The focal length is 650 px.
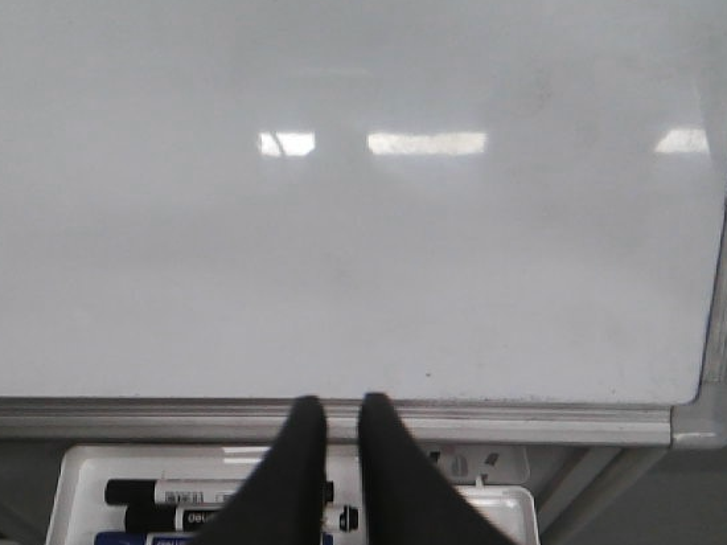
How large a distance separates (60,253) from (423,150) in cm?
15.4

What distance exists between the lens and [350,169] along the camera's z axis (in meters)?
0.258

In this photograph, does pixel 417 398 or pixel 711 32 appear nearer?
pixel 711 32

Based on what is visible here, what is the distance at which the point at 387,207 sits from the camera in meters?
0.263

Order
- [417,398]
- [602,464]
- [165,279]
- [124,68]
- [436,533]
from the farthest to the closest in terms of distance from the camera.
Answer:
[602,464], [417,398], [165,279], [124,68], [436,533]

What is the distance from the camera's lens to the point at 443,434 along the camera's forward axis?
28.8 cm

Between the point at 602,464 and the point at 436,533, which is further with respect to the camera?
the point at 602,464

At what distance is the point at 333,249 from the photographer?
26.7 centimetres

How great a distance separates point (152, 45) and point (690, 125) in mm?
209

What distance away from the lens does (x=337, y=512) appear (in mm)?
412

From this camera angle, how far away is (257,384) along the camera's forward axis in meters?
0.284

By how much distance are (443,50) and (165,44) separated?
0.343 ft

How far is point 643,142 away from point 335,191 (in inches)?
4.82

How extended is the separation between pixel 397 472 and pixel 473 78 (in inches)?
7.66

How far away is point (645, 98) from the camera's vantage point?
0.830ft

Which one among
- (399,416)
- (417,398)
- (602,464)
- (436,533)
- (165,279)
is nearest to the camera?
(436,533)

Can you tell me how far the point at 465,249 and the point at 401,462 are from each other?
0.617 ft

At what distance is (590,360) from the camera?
285 millimetres

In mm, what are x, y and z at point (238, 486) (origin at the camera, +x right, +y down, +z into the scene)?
(-16, 27, 82)

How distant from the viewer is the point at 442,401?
0.948 feet

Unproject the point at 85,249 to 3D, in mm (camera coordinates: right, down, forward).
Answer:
(-114, -9, 263)

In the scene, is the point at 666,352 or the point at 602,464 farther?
the point at 602,464

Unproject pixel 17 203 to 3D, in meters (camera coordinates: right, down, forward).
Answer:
(-0.138, -0.028, 0.257)
